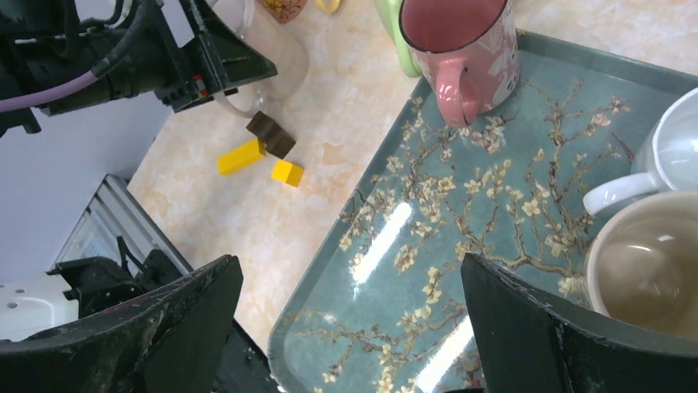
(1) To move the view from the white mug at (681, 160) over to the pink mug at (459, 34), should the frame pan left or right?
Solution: left
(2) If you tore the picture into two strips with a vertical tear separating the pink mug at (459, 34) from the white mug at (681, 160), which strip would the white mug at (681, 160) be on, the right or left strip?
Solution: right
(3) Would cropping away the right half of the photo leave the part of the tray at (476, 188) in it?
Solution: no
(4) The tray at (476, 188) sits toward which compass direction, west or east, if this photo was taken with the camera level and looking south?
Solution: west
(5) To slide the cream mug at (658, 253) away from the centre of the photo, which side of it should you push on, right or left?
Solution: left
